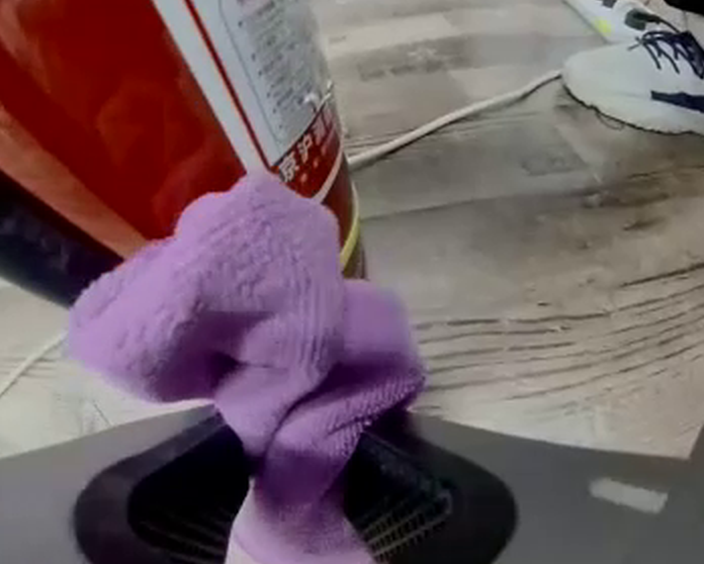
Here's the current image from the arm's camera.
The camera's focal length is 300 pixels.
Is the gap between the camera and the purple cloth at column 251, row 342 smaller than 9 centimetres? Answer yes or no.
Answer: yes
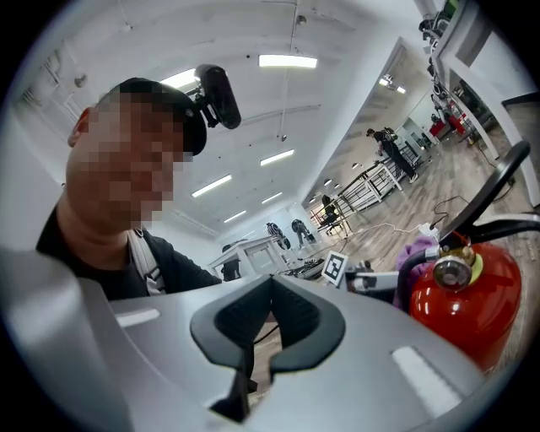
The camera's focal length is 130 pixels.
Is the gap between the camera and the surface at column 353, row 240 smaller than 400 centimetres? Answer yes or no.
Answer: yes
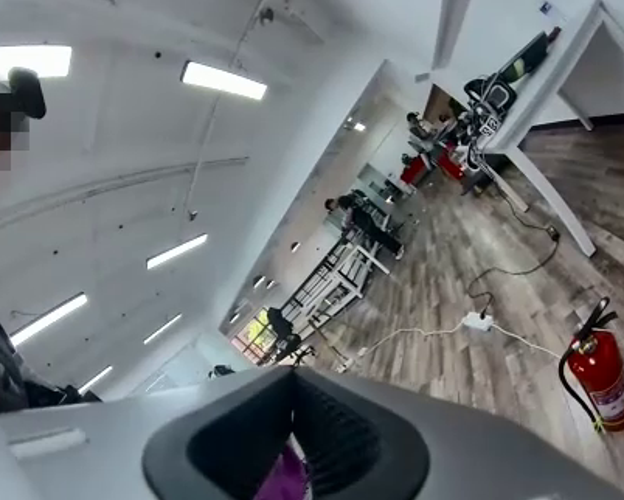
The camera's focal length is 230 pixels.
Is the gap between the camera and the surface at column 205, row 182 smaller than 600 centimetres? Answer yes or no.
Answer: yes
